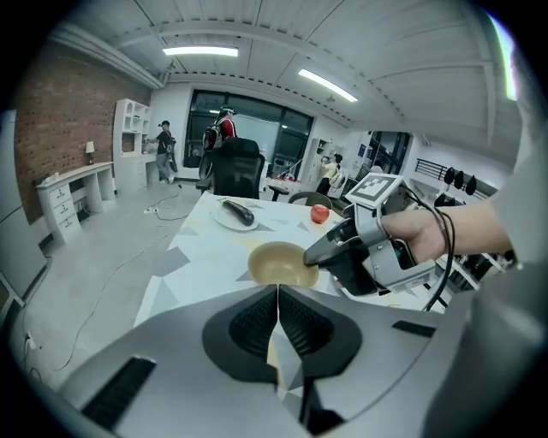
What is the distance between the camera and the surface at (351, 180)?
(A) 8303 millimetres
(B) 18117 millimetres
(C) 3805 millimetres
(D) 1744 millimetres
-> C
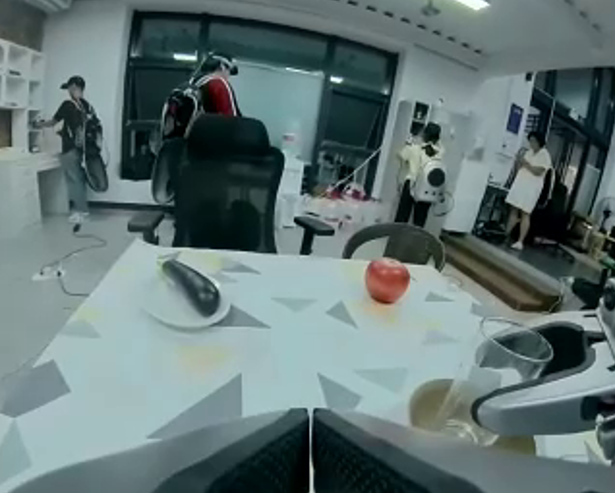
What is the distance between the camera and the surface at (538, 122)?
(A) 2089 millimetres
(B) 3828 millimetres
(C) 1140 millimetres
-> B
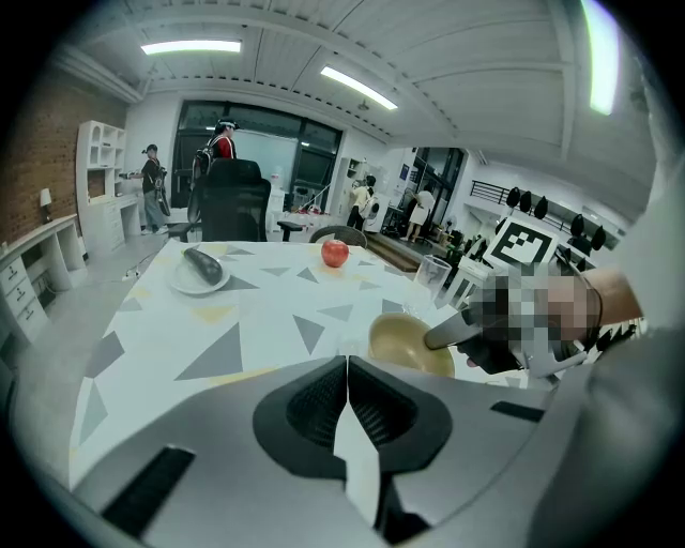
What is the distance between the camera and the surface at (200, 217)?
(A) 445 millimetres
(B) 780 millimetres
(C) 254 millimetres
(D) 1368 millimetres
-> B
